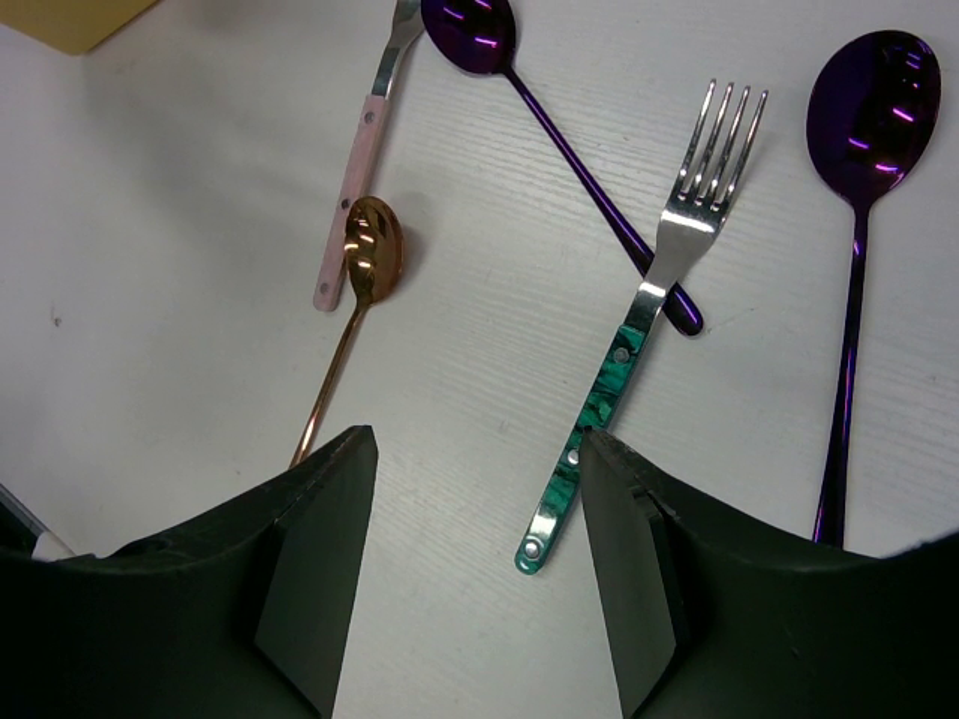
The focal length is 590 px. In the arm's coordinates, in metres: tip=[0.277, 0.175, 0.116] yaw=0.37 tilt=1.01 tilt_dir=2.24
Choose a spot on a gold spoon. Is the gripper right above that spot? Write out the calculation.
Gold spoon: at (375, 232)
Going straight down, the gripper lands at: (593, 427)
Offset right in the image ≈ -0.095 m
Offset up in the image ≈ 0.090 m
Image right, in the arm's axes = (cos(yaw), sin(yaw)) = (cos(0.37), sin(0.37)) = (0.932, 0.362)
Image up, in the arm's axes = (-sin(yaw), cos(yaw)) = (-0.362, 0.932)
Move = offset right × image right + offset up × image up = -0.095 × (0.932, 0.362) + 0.090 × (-0.362, 0.932) = (-0.121, 0.049) m
New position = tip + move = (0.277, 0.175) + (-0.121, 0.049) = (0.156, 0.224) m
Length of the move = √((-0.121)² + 0.049²) = 0.131 m
Lined up (within 0.02 m)? 0.131 ≥ 0.02, so no
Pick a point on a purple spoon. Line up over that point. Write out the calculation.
Purple spoon: at (474, 30)
Going straight down, the gripper lands at: (593, 427)
Offset right in the image ≈ -0.046 m
Offset up in the image ≈ 0.182 m
Image right, in the arm's axes = (cos(yaw), sin(yaw)) = (cos(0.37), sin(0.37)) = (0.932, 0.362)
Image up, in the arm's axes = (-sin(yaw), cos(yaw)) = (-0.362, 0.932)
Move = offset right × image right + offset up × image up = -0.046 × (0.932, 0.362) + 0.182 × (-0.362, 0.932) = (-0.109, 0.153) m
New position = tip + move = (0.277, 0.175) + (-0.109, 0.153) = (0.168, 0.328) m
Length of the move = √((-0.109)² + 0.153²) = 0.188 m
Lined up before the move (within 0.02 m)? 0.188 ≥ 0.02, so no
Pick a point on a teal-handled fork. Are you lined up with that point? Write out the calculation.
Teal-handled fork: at (694, 216)
Going straight down, the gripper lands at: (593, 427)
Offset right in the image ≈ 0.045 m
Offset up in the image ≈ 0.085 m
Image right, in the arm's axes = (cos(yaw), sin(yaw)) = (cos(0.37), sin(0.37)) = (0.932, 0.362)
Image up, in the arm's axes = (-sin(yaw), cos(yaw)) = (-0.362, 0.932)
Move = offset right × image right + offset up × image up = 0.045 × (0.932, 0.362) + 0.085 × (-0.362, 0.932) = (0.011, 0.096) m
New position = tip + move = (0.277, 0.175) + (0.011, 0.096) = (0.288, 0.271) m
Length of the move = √(0.011² + 0.096²) = 0.097 m
Lined up (within 0.02 m)? 0.097 ≥ 0.02, so no
